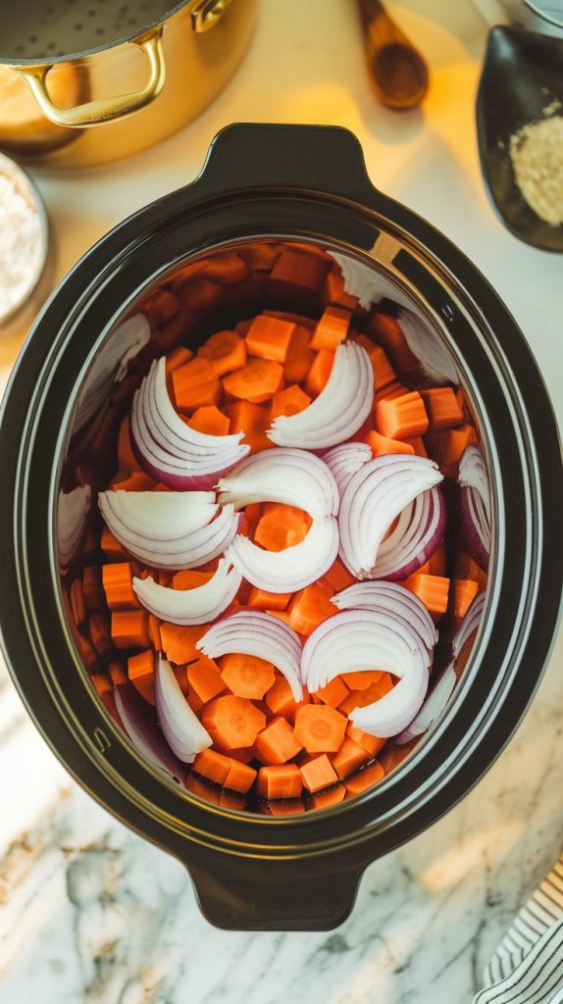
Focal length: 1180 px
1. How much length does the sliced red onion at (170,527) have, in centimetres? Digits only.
7.8
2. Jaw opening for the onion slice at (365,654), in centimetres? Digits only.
6.4
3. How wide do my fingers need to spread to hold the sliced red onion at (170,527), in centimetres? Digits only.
4.5
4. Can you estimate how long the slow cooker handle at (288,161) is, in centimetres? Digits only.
8.3
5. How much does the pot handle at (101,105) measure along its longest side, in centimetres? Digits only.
7.6
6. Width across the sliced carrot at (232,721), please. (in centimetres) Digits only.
3.1
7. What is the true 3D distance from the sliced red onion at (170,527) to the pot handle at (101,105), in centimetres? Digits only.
24.8
